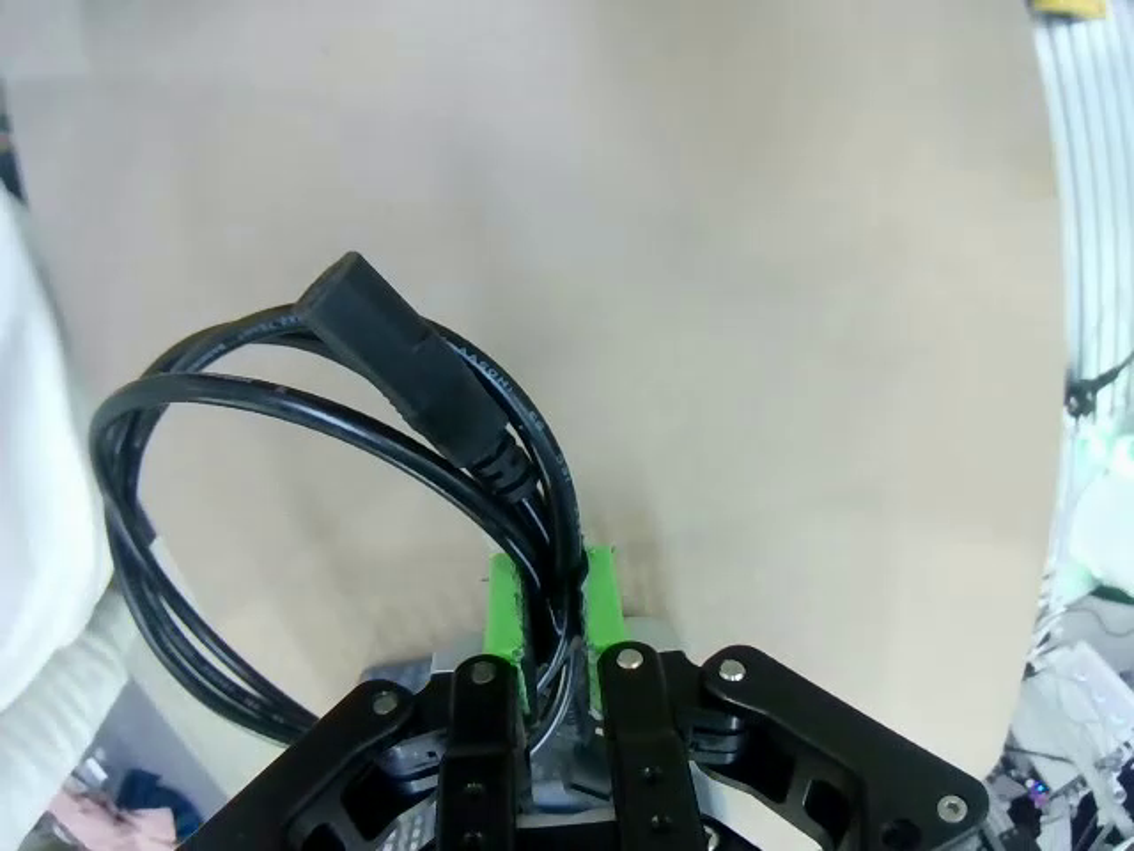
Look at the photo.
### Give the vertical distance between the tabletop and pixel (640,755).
Around 251 millimeters.

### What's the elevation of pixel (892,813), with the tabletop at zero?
Around 268 millimeters.

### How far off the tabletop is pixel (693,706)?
Around 235 millimeters.

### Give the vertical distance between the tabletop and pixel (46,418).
Around 26 millimeters.

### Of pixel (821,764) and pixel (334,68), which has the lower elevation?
Pixel (334,68).

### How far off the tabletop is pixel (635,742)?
Around 248 millimeters.

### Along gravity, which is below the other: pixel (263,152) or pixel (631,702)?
Pixel (263,152).

